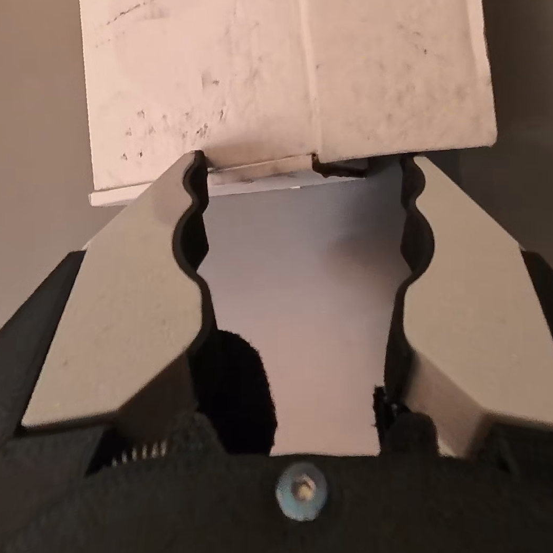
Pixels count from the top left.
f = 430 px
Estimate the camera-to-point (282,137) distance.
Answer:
5.2 inches
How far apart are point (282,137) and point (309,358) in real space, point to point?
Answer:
4.1 inches
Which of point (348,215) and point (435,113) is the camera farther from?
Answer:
point (348,215)
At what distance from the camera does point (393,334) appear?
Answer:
3.0 inches
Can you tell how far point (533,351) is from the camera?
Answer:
2.8 inches
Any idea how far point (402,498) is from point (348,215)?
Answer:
5.3 inches
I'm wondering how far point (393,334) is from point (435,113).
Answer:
2.9 inches
